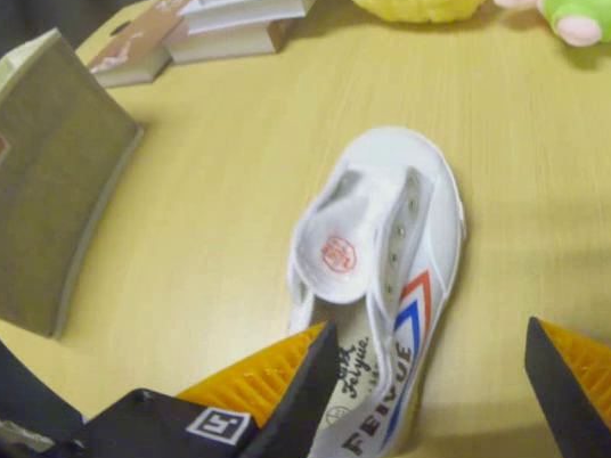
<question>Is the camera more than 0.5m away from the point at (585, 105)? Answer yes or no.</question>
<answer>No</answer>
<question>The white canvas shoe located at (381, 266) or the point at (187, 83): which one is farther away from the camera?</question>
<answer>The point at (187, 83)</answer>
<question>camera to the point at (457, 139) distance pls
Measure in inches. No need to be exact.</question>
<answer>About 11in</answer>
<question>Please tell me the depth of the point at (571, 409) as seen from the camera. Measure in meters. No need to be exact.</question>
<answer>About 0.08m</answer>
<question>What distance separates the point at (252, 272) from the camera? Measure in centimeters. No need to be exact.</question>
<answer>About 28cm</answer>
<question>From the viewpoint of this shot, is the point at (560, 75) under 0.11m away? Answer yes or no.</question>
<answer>No</answer>
